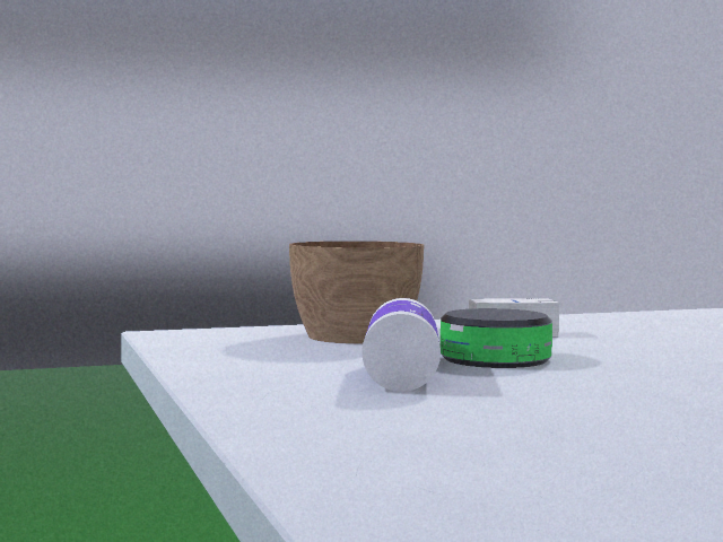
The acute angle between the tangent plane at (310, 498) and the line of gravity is 90 deg.
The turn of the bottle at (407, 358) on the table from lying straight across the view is 87 deg.
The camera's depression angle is 4 deg.
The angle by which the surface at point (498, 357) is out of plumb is 2 deg.
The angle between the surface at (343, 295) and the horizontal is 79 deg.
